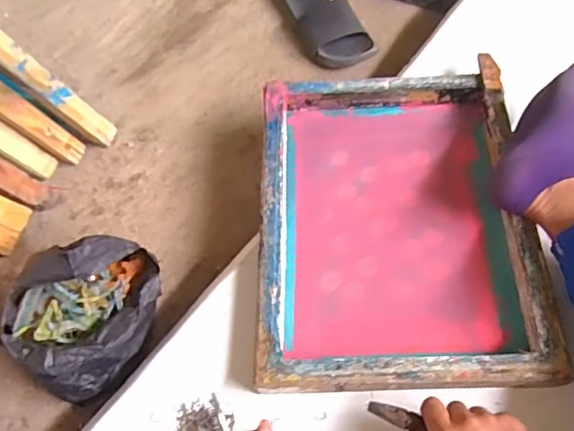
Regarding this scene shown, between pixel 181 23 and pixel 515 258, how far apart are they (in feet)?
2.503

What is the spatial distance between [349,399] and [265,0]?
30.54 inches

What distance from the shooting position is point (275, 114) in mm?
774

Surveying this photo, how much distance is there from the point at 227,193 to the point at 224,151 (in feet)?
0.262

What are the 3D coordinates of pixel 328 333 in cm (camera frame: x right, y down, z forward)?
(5.2, 14.5, 64.8)

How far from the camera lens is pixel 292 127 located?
2.650 ft

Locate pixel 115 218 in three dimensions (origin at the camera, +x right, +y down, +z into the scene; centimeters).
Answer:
(-26.6, 0.4, 84.4)

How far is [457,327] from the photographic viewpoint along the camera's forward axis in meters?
0.632

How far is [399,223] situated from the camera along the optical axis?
71.2 centimetres

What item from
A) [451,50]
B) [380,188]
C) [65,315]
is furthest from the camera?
[451,50]

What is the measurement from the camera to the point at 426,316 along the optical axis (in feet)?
2.110

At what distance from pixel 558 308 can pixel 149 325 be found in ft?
1.699

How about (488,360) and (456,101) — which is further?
(456,101)

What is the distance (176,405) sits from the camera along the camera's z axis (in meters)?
0.628

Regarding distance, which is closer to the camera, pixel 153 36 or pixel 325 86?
pixel 325 86

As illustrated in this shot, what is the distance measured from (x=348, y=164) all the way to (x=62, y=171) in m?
0.472

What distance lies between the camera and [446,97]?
77.7 centimetres

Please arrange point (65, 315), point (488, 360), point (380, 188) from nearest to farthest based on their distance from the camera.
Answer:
point (488, 360), point (65, 315), point (380, 188)

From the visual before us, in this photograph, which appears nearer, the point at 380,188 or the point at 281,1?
the point at 380,188

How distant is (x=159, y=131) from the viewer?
92.3 centimetres

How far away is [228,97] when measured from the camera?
0.940m

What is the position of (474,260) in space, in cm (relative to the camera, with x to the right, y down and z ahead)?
(23.9, 5.8, 66.0)

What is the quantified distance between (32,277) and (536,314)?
22.89 inches
